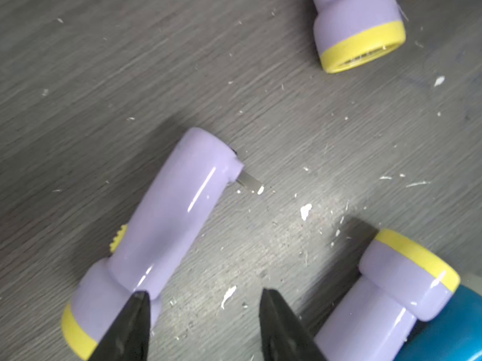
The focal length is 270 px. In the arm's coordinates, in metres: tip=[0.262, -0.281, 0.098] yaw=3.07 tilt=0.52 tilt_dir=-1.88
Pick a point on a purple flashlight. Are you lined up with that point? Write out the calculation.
Purple flashlight: at (162, 222)
Where the gripper would land: (189, 259)
Error right in the picture ≈ -0.013 m
Error up in the picture ≈ 0.020 m
Picture right, in the arm's axes = (cos(yaw), sin(yaw)) = (cos(3.07), sin(3.07)) = (-0.997, 0.072)
Picture up, in the arm's axes = (-sin(yaw), cos(yaw)) = (-0.072, -0.997)
Move = error right * picture right + error up * picture up = -0.013 * (-0.997, 0.072) + 0.020 * (-0.072, -0.997) = (0.012, -0.021) m
New position = tip + move = (0.262, -0.281) + (0.012, -0.021) = (0.274, -0.302) m
Length of the move = sqrt(0.012^2 + (-0.021)^2) = 0.024 m
Lined up (within 0.02 m)? 0.024 >= 0.02, so no
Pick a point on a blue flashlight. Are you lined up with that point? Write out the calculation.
Blue flashlight: at (461, 343)
Where the gripper would land: (189, 259)
Error right in the picture ≈ 0.163 m
Error up in the picture ≈ -0.055 m
Picture right, in the arm's axes = (cos(yaw), sin(yaw)) = (cos(3.07), sin(3.07)) = (-0.997, 0.072)
Picture up, in the arm's axes = (-sin(yaw), cos(yaw)) = (-0.072, -0.997)
Move = error right * picture right + error up * picture up = 0.163 * (-0.997, 0.072) + (-0.055) * (-0.072, -0.997) = (-0.159, 0.067) m
New position = tip + move = (0.262, -0.281) + (-0.159, 0.067) = (0.103, -0.214) m
Length of the move = sqrt((-0.159)^2 + 0.067^2) = 0.173 m
Lined up (within 0.02 m)? 0.173 >= 0.02, so no
